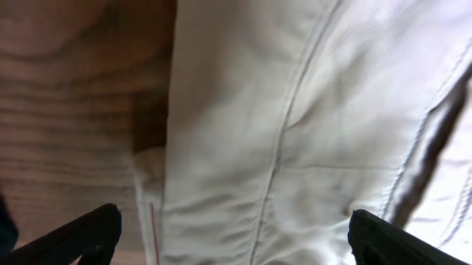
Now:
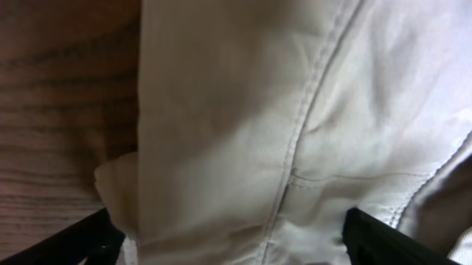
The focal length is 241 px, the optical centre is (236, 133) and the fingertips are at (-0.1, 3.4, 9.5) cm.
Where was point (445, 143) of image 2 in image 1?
[403, 139]
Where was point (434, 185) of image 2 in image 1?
[406, 180]
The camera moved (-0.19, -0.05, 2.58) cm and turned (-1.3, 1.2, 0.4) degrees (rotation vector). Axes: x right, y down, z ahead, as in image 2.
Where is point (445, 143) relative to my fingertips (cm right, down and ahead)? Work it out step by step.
Match in image 1: (403, 139)
Lens distortion: small
With the camera's turn undone = (403, 139) rotated by (1.3, -1.2, -0.4) degrees = (396, 132)
Shift in x = 396 - 445 = -49 px
Pixels from centre = 396 - 236 = 160 px
Depth = (focal length * move right - pixels from centre * move ahead) / shift = (241 * (-0.19) - 160 * 2.58) / (-49) = (-45.79 - 412.8) / (-49) = -458.59 / (-49) = 9.4 cm
Right of the camera: about 8.3 cm
Down from the camera: about 0.4 cm
Offset = (right, down, depth) - fingertips = (8.3, 0.4, 9.4) - (-0.1, 3.4, 9.5) = (8.4, -3.0, -0.1) cm
Would the fingertips close on that exact spot? no
